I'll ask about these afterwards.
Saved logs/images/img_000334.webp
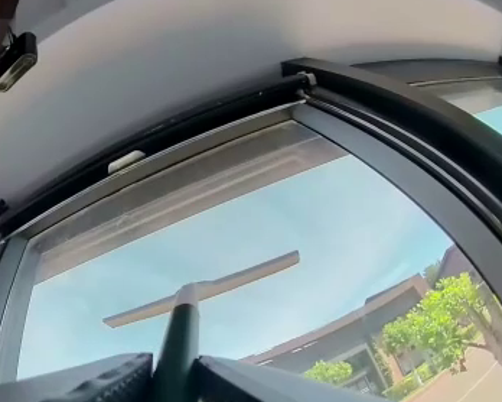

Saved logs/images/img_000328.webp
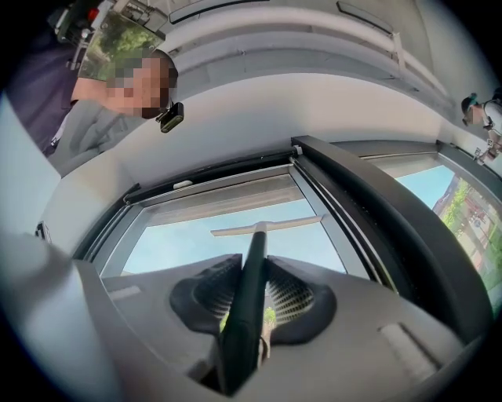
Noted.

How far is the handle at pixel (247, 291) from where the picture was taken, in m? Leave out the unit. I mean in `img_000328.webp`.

0.081

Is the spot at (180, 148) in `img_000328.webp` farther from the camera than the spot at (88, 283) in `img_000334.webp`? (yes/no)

Yes.

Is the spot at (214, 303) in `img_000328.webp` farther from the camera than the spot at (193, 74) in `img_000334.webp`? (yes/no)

No.

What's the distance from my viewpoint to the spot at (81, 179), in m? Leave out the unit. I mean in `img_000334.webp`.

0.337

